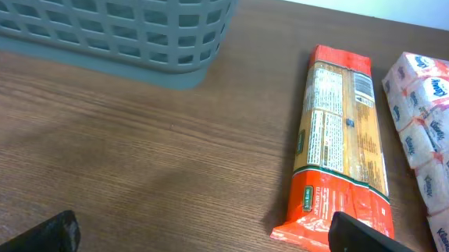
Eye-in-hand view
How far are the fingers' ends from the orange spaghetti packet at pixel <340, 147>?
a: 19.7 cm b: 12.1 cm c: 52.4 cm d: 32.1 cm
a
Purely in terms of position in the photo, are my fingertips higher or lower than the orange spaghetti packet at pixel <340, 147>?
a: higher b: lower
b
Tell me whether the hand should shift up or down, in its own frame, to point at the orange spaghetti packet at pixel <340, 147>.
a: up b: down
b
